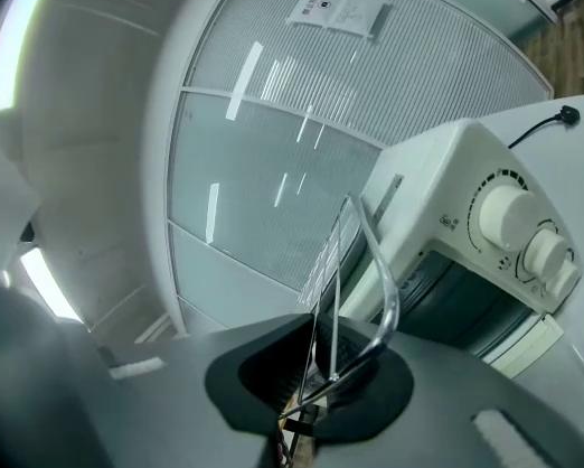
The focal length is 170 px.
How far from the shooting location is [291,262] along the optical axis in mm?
1114

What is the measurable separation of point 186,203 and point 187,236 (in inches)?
11.17

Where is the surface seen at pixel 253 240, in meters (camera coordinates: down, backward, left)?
(0.041, -1.124, 0.258)

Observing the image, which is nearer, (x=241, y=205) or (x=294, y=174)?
(x=294, y=174)

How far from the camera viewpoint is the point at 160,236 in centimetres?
142.0

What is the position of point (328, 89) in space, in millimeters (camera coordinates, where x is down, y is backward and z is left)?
(-706, -652, -155)

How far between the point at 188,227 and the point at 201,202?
0.953 feet

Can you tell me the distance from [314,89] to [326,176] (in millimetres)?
452

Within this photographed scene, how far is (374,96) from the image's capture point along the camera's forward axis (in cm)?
60.6

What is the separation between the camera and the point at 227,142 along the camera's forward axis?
2.986 feet

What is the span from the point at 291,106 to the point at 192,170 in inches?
30.27

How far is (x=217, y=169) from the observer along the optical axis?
3.267 feet

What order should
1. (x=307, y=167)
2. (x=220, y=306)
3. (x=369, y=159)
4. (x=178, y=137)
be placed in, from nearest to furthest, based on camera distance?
(x=369, y=159) → (x=307, y=167) → (x=178, y=137) → (x=220, y=306)

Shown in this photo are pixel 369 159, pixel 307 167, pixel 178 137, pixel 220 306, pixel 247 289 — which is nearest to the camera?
pixel 369 159

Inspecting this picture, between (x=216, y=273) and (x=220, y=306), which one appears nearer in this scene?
(x=216, y=273)

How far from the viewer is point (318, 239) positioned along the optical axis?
99.1 centimetres

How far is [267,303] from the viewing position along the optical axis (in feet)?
4.411

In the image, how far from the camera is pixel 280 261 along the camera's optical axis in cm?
113.3

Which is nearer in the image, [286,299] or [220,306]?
[286,299]

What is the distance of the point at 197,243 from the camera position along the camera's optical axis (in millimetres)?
1291

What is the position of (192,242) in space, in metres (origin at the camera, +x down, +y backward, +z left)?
(0.069, -1.301, 0.807)

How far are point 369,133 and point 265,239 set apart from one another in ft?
2.788

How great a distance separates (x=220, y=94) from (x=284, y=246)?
1.012 m
